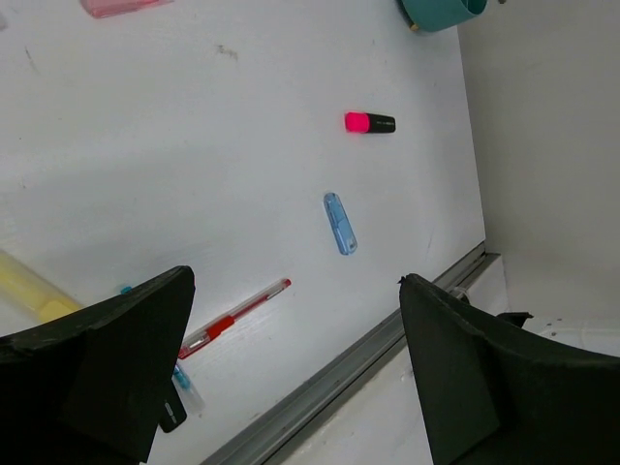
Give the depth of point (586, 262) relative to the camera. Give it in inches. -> 29.7in
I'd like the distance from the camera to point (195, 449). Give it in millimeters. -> 367mm
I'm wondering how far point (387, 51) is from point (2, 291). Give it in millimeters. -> 563mm
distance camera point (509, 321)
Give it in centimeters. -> 59.6cm
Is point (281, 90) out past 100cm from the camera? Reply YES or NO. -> NO
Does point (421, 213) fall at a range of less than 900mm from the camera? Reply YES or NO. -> YES
